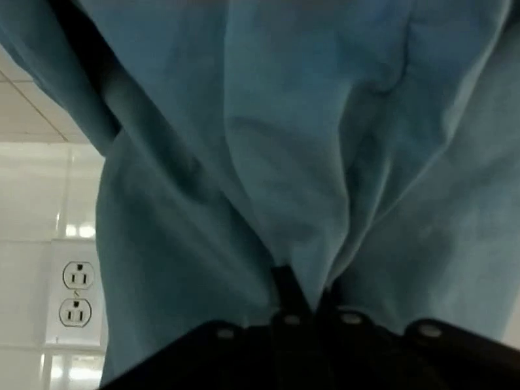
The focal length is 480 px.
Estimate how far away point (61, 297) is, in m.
0.501
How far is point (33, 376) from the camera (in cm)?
49.4
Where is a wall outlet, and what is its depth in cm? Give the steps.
Location: (75, 324)
Edge pixels: (75, 345), (80, 239)
Apparent size = sqrt((80 - 75)**2 + (345 - 239)**2) = 106 px
Real size ~ 11.0 cm
Distance from the camera = focal length * real size / apparent size = 480 * 11.0 / 106 = 49.8 cm
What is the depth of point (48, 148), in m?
0.536
